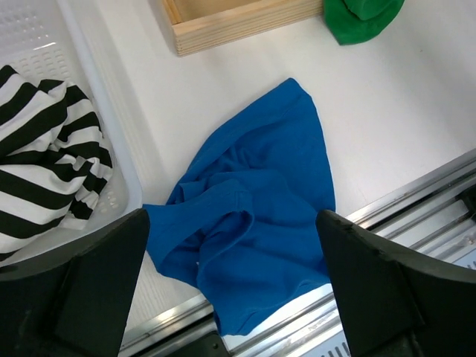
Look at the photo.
Suppose a fan blew on the white basket at [43, 44] from the side that faces away from the centre of the picture. Which way would it get pushed, right or left?
Answer:
right
Is it true that the part of the white basket at [43, 44] is anywhere but the right half of the image?
Answer:
yes
